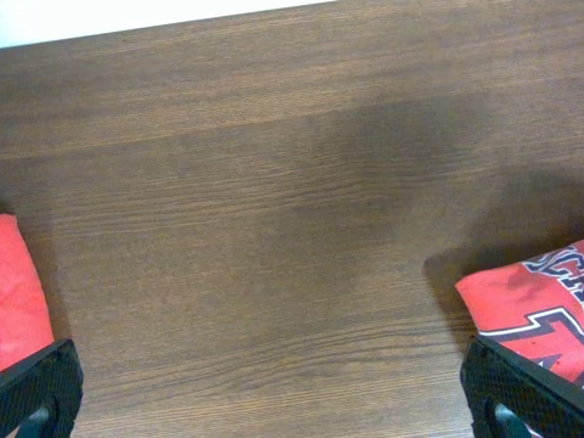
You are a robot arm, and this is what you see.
depth reading for the point at x=387, y=374 ... 38 centimetres
the point at x=192, y=69 depth ... 46 centimetres
larger camera distance the point at x=286, y=61 or the point at x=415, y=359 ... The point at x=286, y=61
the point at x=441, y=207 camera depth ... 42 centimetres
the point at x=20, y=357 observed depth ... 35 centimetres
